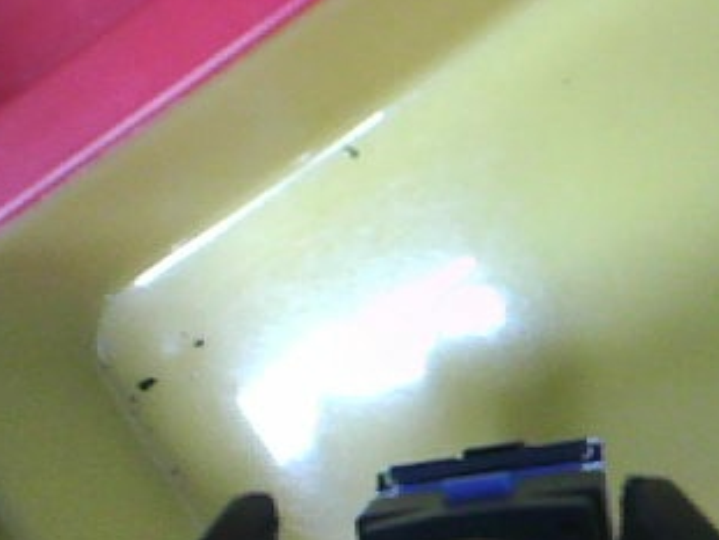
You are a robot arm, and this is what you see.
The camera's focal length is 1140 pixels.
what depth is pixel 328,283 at 19.2 cm
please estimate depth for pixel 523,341 18.6 cm
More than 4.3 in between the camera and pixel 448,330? Yes
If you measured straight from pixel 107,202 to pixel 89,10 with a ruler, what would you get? 4.0 cm
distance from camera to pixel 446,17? 18.0 cm
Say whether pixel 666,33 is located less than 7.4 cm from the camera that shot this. No
